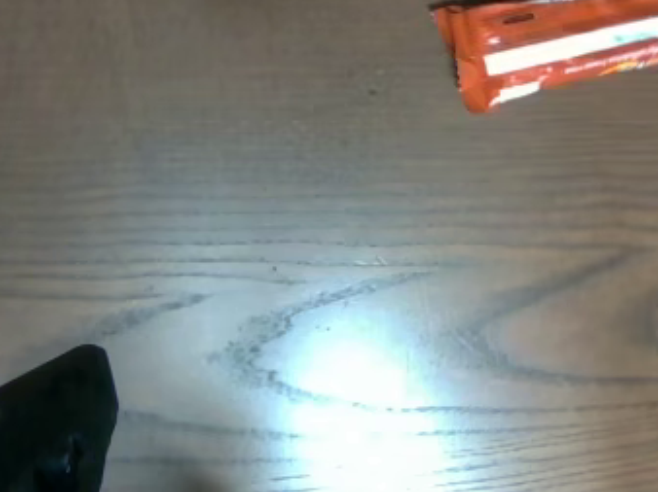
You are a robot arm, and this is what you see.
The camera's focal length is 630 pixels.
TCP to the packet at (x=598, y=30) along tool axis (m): 0.226
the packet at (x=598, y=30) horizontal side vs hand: right
